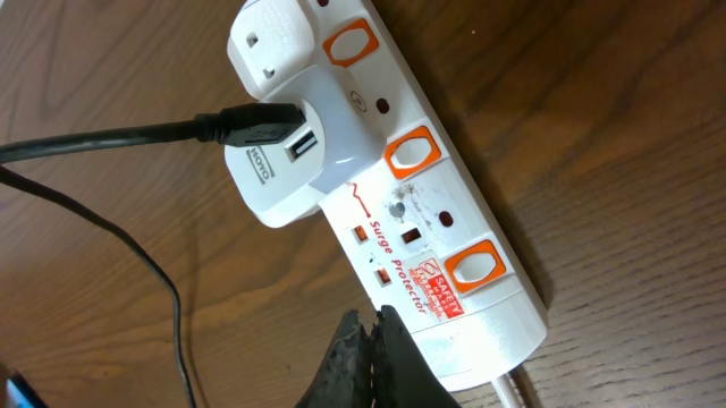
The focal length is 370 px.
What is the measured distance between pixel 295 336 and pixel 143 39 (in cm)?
23.1

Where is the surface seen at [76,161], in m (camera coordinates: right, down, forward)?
(-0.252, -0.036, 0.325)

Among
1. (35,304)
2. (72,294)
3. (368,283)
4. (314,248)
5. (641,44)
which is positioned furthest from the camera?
(35,304)

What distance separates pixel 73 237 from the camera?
35.3cm

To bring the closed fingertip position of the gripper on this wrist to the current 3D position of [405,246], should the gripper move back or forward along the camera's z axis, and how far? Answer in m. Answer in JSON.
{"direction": "forward", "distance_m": 0.069}

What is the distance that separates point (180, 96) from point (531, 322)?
0.248m

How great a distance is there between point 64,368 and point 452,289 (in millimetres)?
480

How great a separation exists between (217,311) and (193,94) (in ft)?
0.509

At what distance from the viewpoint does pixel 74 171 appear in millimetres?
330

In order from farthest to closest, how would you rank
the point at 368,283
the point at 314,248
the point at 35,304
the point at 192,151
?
the point at 35,304 → the point at 192,151 → the point at 314,248 → the point at 368,283

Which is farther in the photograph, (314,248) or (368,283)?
(314,248)

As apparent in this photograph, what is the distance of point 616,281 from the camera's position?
151 mm

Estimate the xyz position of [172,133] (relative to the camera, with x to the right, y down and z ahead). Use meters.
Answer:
(-0.056, -0.021, 0.110)

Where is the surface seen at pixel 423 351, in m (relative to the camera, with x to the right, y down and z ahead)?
(0.030, 0.069, 0.170)

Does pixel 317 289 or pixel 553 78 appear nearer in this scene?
pixel 553 78

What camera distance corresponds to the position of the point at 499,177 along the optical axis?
165 mm

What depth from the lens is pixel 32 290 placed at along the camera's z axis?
417 mm

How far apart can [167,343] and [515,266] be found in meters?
0.292

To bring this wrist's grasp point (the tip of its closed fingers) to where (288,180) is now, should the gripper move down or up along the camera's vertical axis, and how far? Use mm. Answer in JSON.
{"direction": "up", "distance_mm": 43}

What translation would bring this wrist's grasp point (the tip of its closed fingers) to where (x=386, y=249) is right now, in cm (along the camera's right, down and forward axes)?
(1.2, -1.3, 7.4)

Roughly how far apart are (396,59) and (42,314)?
1.623 ft

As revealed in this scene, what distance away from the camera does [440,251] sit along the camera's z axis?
0.157m

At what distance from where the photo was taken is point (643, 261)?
0.477 feet

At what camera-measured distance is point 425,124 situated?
0.518ft

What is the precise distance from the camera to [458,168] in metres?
0.159

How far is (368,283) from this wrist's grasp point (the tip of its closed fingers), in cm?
8.3
